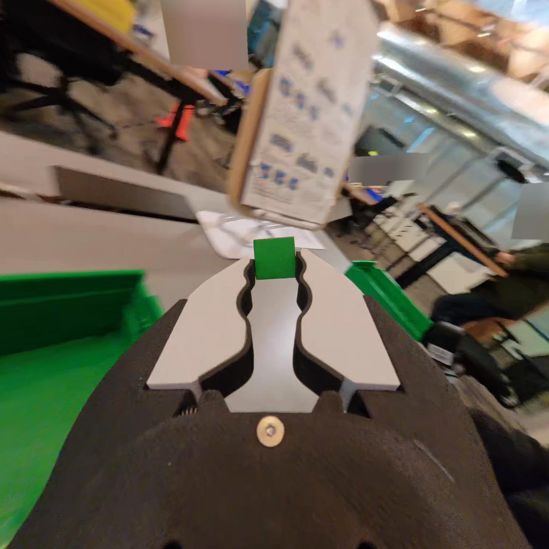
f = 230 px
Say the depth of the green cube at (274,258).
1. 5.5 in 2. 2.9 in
1
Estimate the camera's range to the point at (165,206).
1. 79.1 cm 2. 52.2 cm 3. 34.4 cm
2
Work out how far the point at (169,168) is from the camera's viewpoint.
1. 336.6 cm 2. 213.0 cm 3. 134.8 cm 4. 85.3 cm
2
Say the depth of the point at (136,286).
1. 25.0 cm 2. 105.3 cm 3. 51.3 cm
1
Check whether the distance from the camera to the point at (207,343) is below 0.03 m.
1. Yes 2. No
2
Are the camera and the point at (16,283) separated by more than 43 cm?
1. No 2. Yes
1
